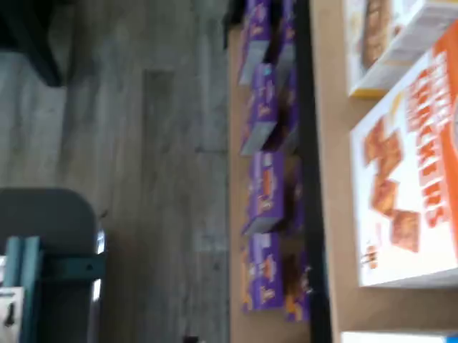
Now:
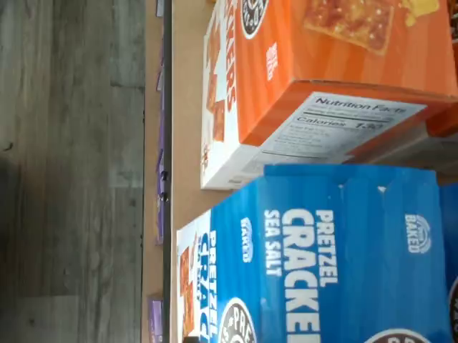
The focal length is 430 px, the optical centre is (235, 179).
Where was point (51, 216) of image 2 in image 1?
[141, 280]
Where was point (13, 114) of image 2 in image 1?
[107, 182]
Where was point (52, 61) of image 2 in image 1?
[142, 132]
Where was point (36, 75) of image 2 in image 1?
[128, 145]
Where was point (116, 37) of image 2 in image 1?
[199, 107]
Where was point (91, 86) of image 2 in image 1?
[178, 154]
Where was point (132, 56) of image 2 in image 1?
[214, 124]
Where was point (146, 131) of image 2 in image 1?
[231, 196]
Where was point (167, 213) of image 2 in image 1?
[317, 306]
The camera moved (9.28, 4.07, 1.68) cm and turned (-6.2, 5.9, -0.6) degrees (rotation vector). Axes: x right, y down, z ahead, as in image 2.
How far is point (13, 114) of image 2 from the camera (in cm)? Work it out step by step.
Match in image 1: (107, 182)
Lens distortion: small
Corrected for the turn = (107, 182) rotated by (6.2, -5.9, 0.6) degrees = (56, 133)
Parallax in x = 56 − 13 = 43 px
Pixels from centre = 56 − 235 = -179 px
Depth = (focal length × move right − pixels from centre × move ahead) ÷ parallax = (430 × 9.28 − (-179) × 1.68) ÷ 43 = (3990.4 − (-300.72)) ÷ 43 = 4291.12 ÷ 43 = 99.8 cm
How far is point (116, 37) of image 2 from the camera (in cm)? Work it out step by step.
Match in image 1: (199, 107)
Lens distortion: small
Corrected for the turn = (199, 107) rotated by (6.2, -5.9, 0.6) degrees = (153, 56)
Parallax in x = 153 − 116 = 37 px
Pixels from centre = 153 − 235 = -82 px
Depth = (focal length × move right − pixels from centre × move ahead) ÷ parallax = (430 × 9.28 − (-82) × 1.68) ÷ 37 = (3990.4 − (-137.76)) ÷ 37 = 4128.16 ÷ 37 = 111.6 cm
